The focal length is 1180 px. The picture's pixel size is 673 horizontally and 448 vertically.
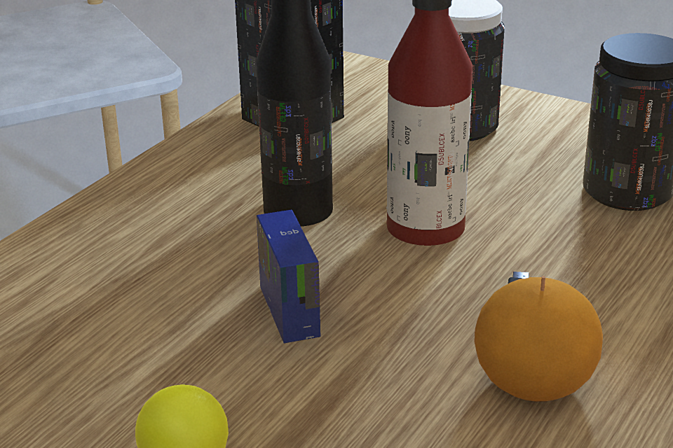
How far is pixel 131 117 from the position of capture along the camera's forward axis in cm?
283.0

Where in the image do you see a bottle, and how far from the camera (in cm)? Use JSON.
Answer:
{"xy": [428, 129], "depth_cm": 91.2}

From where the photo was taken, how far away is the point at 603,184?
3.294ft

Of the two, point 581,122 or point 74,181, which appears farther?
point 74,181

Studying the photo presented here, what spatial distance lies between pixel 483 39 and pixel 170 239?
339 mm

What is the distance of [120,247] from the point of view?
0.970 meters

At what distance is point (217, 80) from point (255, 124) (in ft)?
6.191

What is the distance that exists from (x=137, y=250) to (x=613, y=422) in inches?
16.12

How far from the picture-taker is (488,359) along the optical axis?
0.768 metres

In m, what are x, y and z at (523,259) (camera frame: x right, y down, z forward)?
(0.150, 0.028, 0.945)

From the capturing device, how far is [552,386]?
0.755 meters

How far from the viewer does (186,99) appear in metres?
2.921

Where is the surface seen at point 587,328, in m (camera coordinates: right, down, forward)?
(0.161, 0.067, 0.755)

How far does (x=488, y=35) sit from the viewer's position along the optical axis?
1077 millimetres

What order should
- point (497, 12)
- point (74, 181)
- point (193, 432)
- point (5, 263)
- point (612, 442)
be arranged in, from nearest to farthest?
point (193, 432), point (612, 442), point (5, 263), point (497, 12), point (74, 181)

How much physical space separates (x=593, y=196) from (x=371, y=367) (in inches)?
11.94

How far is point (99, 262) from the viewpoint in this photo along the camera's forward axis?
95.1cm

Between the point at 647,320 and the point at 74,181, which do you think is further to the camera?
the point at 74,181
